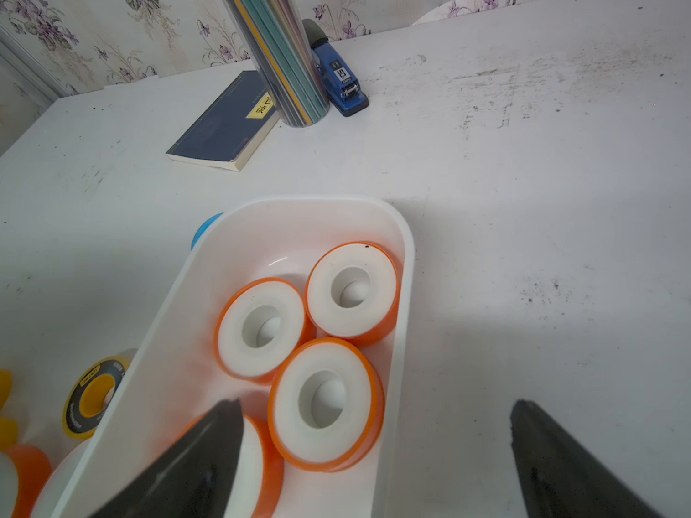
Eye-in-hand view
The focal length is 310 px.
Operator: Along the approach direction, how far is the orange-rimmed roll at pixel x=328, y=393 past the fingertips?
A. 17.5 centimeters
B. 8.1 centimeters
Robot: B
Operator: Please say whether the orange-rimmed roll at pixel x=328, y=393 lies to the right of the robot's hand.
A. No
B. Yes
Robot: A
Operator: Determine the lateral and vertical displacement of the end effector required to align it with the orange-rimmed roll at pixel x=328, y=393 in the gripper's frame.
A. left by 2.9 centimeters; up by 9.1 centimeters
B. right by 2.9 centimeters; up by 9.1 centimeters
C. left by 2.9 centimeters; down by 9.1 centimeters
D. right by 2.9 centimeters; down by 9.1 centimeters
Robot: C
